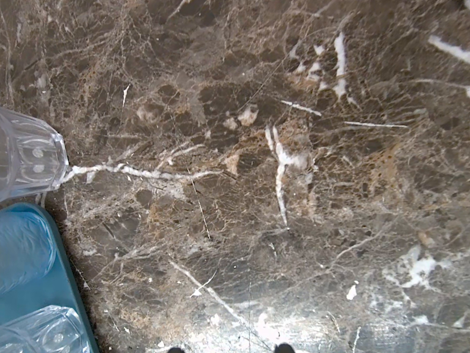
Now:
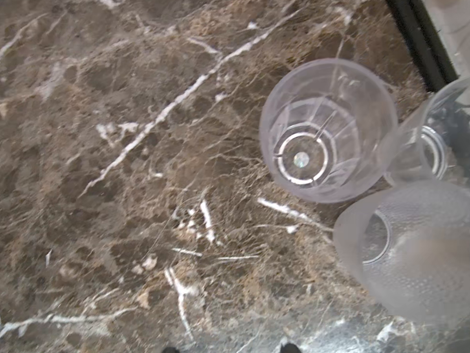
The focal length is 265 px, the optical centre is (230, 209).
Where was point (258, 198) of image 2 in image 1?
[430, 37]
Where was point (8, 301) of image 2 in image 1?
[77, 141]
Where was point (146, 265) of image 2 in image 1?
[242, 118]
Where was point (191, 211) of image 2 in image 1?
[318, 49]
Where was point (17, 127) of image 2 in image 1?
out of view
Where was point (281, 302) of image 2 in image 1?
[427, 198]
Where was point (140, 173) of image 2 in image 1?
out of view
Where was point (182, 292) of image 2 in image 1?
[284, 161]
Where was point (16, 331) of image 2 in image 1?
[84, 176]
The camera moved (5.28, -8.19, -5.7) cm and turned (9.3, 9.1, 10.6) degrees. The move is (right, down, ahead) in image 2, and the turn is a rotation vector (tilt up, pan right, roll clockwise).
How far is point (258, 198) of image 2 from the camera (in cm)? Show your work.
In image 1: (430, 37)
Lens distortion: small, but non-square pixels can throw off triangulation
Depth ≈ 25.7 cm
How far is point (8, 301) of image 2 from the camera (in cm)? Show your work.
In image 1: (77, 141)
Lens distortion: small, but non-square pixels can throw off triangulation
Depth ≈ 28.1 cm
